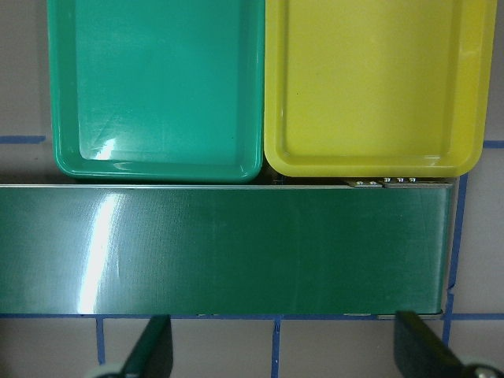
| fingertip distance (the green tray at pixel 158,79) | 370mm |
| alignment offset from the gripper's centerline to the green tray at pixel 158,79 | 129mm left; 160mm up |
